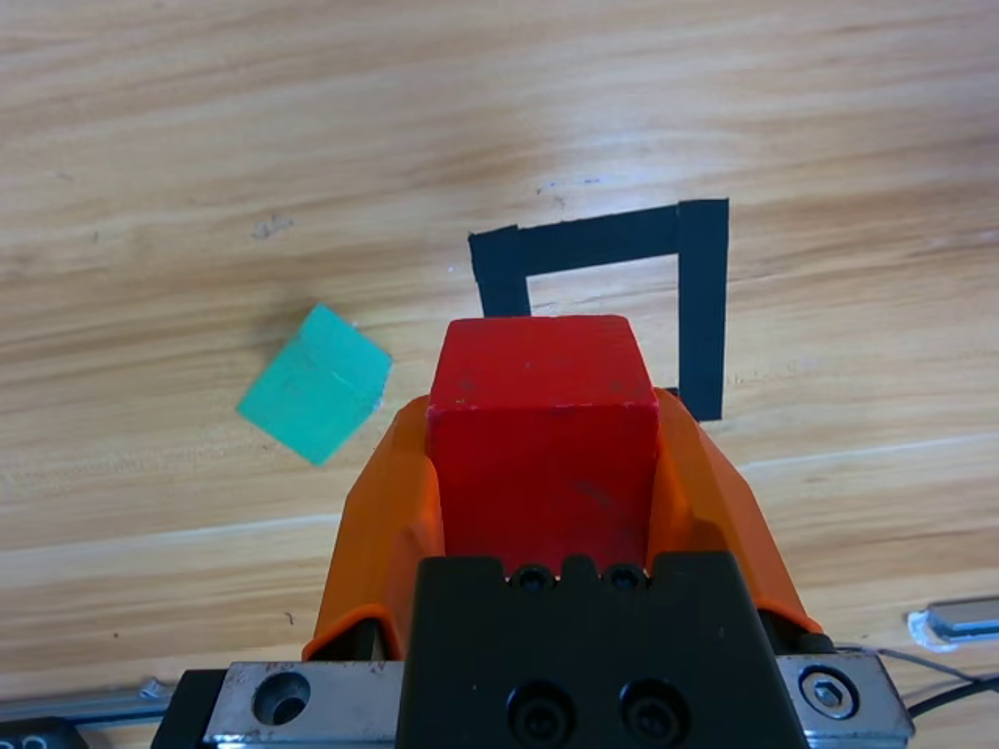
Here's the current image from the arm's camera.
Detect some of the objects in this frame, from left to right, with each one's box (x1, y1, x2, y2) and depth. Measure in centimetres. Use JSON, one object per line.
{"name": "teal cube", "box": [237, 306, 392, 465], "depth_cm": 22.8}
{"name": "black tape square", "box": [470, 200, 729, 421], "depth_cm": 24.9}

